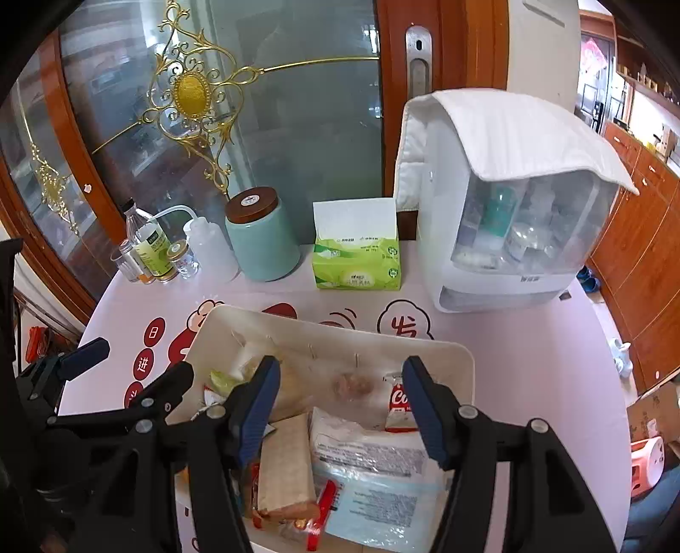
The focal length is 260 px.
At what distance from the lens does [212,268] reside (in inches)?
16.43

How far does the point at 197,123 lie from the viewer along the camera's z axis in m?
0.304

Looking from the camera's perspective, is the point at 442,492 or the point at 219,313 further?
the point at 219,313

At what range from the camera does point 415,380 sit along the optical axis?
3.67 inches

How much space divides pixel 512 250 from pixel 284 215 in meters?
0.317

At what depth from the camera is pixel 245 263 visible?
400mm

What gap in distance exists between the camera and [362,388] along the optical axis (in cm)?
30.0

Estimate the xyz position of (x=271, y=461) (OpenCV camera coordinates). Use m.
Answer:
(-0.064, 0.156, 0.198)

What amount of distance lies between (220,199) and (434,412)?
0.487m

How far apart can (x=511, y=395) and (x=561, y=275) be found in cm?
17.3

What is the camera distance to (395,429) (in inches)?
9.55

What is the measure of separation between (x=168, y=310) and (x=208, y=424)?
0.451 m

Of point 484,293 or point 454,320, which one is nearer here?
point 484,293

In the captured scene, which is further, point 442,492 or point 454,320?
point 454,320

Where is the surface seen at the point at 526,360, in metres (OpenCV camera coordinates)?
(0.264, 0.096, 0.293)

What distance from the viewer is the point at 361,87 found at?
11.16 inches

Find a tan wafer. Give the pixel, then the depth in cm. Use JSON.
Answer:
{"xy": [285, 460], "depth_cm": 19.4}

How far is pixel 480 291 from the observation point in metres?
0.284
